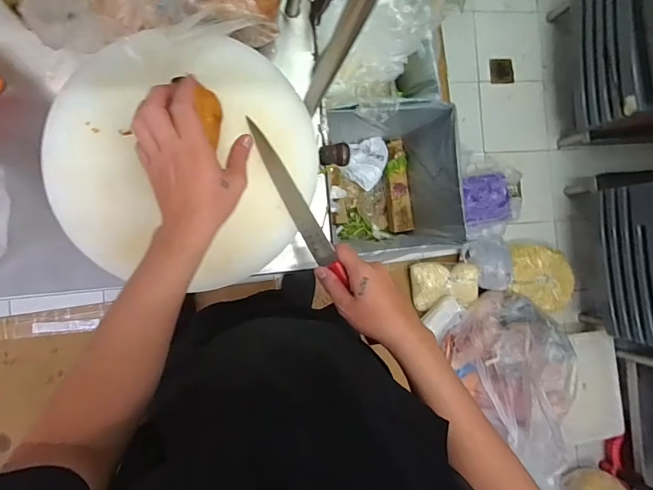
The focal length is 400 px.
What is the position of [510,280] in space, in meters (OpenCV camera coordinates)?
(0.717, 0.138, 1.619)

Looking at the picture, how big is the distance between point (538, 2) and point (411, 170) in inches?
50.77

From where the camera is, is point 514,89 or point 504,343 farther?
point 514,89

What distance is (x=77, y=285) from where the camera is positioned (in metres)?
0.652

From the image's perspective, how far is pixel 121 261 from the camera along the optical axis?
0.526 m

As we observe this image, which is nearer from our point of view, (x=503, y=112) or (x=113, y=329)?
(x=113, y=329)

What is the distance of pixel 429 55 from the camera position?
98.1 cm

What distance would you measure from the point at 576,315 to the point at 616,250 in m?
0.410

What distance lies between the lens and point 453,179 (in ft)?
3.296

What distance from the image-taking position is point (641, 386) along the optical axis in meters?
1.686

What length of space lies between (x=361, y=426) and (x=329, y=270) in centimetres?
22.8

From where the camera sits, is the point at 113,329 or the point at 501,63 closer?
the point at 113,329

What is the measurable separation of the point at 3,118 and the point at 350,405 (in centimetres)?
68.9

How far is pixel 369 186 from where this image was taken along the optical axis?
122.2cm

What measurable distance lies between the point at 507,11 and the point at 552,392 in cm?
156.6

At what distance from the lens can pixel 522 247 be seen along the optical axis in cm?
164.4

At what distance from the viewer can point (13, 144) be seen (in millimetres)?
631

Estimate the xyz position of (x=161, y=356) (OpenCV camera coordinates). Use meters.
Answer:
(-0.168, 0.113, 0.403)

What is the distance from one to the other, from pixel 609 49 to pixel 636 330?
970 mm

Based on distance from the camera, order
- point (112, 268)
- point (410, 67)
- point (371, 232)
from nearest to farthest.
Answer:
point (112, 268) → point (410, 67) → point (371, 232)

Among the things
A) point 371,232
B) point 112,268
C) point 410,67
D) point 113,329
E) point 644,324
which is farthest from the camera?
point 644,324

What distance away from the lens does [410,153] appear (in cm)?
119.2

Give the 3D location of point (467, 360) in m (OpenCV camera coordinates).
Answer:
(0.507, 0.414, 1.498)
